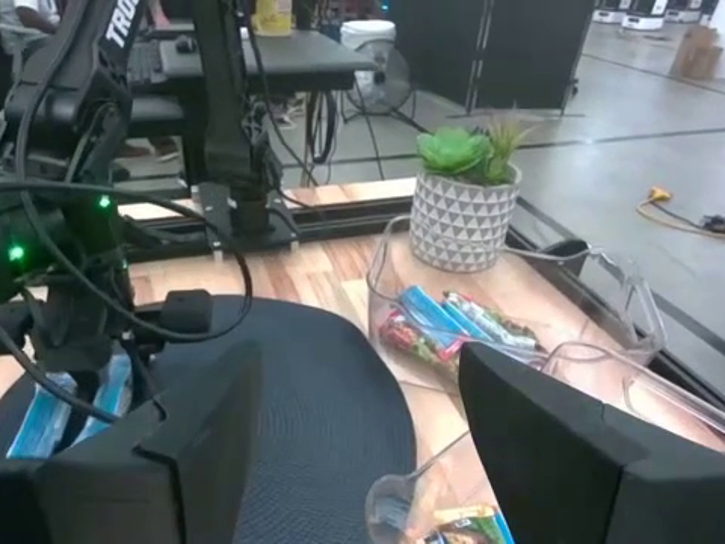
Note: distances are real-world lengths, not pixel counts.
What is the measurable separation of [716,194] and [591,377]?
3685 millimetres

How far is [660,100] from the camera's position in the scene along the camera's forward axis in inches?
197.55

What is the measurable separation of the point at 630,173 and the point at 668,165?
376 mm

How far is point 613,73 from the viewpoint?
214.18 inches

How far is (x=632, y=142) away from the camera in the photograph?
4.135 meters

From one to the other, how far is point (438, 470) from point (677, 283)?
8.379 ft

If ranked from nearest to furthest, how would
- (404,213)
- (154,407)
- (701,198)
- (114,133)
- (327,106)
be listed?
(154,407) → (114,133) → (404,213) → (327,106) → (701,198)

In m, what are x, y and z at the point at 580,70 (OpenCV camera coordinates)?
(2.281, -2.126, 5.364)

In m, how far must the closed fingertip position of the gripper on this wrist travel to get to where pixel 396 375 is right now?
0.403

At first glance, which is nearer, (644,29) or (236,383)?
(236,383)

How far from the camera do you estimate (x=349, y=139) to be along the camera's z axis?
349.1 cm

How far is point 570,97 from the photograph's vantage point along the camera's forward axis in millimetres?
4540

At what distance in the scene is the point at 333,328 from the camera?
0.533 metres

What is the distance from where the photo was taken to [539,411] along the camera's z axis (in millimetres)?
77

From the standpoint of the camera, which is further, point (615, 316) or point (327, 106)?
point (327, 106)

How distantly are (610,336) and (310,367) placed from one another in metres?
0.348

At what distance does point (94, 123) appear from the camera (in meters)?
0.321

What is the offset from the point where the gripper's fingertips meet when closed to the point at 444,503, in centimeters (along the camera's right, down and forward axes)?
(6.5, 16.5, 28.4)

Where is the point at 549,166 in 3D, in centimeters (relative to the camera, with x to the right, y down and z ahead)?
(132.0, -75.1, 362.8)

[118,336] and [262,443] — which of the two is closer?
[118,336]

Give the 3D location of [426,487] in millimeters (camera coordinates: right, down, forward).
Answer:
(51, 176, 404)

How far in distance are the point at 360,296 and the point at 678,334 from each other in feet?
6.770

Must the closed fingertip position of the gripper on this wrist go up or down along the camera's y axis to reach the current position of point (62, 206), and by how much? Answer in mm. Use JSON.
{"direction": "up", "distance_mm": 64}

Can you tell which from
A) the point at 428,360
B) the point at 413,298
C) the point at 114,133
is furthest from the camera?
the point at 413,298

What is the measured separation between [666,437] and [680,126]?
17.143 feet

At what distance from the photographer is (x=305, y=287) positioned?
2.022 ft

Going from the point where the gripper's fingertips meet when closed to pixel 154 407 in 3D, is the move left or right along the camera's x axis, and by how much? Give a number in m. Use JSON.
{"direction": "left", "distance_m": 0.030}
